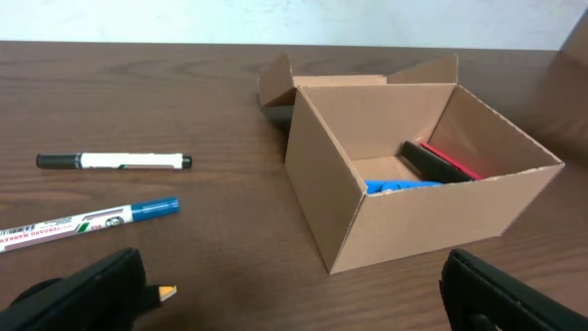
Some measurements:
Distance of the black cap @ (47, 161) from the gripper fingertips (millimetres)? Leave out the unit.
308

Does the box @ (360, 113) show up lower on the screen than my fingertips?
nope

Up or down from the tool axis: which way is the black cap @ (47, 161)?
down

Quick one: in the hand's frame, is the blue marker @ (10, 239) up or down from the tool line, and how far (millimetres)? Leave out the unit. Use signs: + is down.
89

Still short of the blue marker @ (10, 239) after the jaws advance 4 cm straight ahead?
yep

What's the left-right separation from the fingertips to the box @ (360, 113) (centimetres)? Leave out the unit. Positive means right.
7.3

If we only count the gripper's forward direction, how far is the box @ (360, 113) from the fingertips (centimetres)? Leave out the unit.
25.3

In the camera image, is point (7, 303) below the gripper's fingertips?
yep

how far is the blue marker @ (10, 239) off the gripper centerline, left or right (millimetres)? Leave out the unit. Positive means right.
-205

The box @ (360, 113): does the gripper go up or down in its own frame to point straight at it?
down

